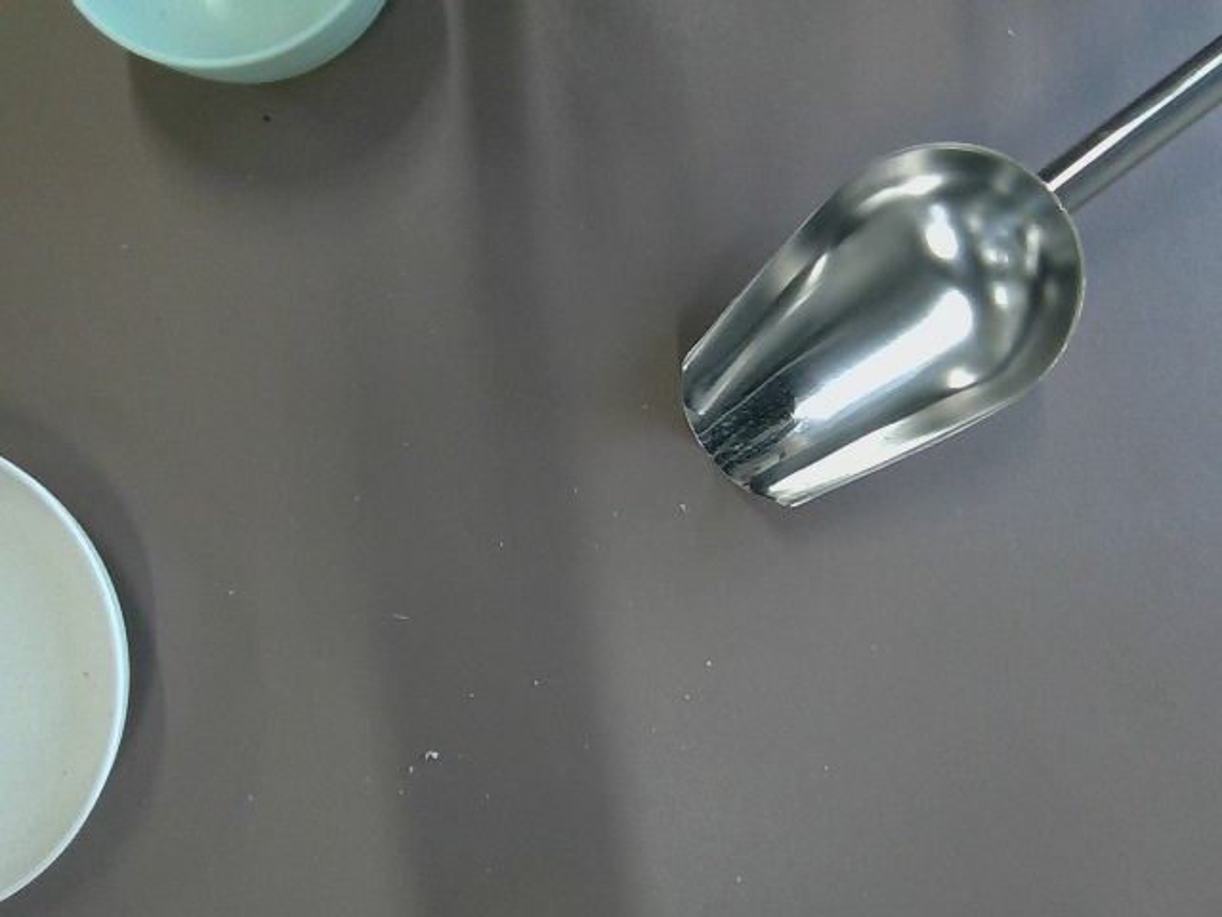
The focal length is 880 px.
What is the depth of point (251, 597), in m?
0.37
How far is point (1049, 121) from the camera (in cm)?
34.5
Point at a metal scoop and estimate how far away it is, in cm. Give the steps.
Position in the image: (886, 314)
Endpoints: (893, 154), (1054, 361)
Span in pixels = sqrt((1054 - 893)**2 + (361 - 154)**2) = 262 px
Physical span ~ 9.2 cm
Distance = focal length * physical span / span in pixels = 880 * 9.2 / 262 = 30.9 cm
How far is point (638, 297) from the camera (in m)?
0.36
